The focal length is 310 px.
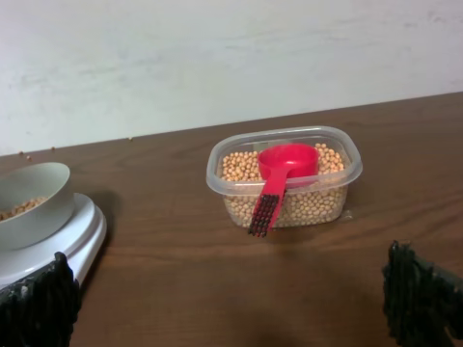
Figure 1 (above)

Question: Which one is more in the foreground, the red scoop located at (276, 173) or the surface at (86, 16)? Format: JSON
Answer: {"answer": "red scoop located at (276, 173)"}

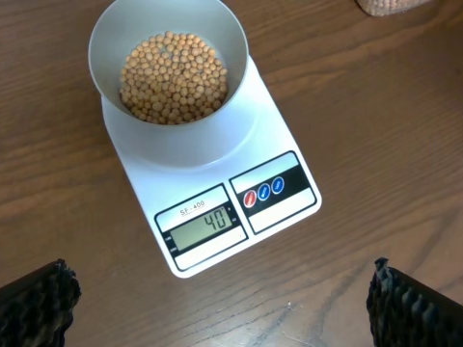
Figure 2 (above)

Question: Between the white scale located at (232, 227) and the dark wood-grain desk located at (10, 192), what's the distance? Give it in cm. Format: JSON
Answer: {"answer_cm": 20.8}

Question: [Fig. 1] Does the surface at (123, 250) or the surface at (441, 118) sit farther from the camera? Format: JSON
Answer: {"answer": "surface at (441, 118)"}

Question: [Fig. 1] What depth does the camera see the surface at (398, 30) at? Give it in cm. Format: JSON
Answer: {"answer_cm": 53.0}

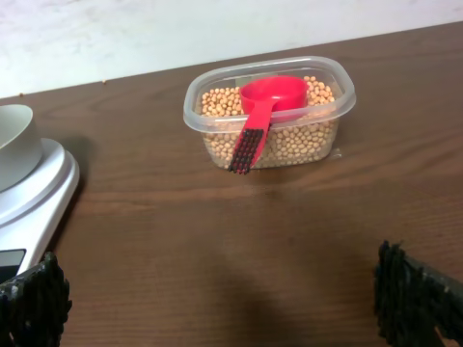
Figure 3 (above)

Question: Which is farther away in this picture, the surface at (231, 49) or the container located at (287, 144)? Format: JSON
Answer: {"answer": "surface at (231, 49)"}

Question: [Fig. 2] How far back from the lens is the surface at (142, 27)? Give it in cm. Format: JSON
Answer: {"answer_cm": 26.7}

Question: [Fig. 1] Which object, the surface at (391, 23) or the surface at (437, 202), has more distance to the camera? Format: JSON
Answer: {"answer": "surface at (391, 23)"}

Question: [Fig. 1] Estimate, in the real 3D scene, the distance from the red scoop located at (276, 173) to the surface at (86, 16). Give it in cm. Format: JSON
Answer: {"answer_cm": 45.2}

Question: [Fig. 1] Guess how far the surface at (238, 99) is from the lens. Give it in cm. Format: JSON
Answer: {"answer_cm": 59.7}

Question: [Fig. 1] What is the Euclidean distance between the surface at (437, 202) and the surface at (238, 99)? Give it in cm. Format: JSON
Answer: {"answer_cm": 37.1}

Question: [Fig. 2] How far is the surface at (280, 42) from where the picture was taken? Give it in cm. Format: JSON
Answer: {"answer_cm": 34.2}

